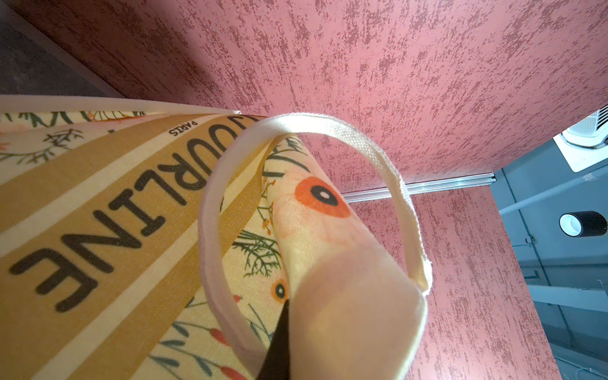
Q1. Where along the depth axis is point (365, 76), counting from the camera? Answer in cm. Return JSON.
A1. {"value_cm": 35.8}

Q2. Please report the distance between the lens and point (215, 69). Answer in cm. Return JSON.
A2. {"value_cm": 33.6}

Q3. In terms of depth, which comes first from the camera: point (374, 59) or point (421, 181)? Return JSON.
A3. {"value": "point (374, 59)"}

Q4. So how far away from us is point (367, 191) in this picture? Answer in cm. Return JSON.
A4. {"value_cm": 91.3}

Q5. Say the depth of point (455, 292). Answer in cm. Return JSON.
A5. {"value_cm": 76.5}

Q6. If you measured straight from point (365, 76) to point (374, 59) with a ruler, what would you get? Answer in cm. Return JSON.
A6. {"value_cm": 3.1}

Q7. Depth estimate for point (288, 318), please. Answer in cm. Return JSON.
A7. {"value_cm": 7.6}

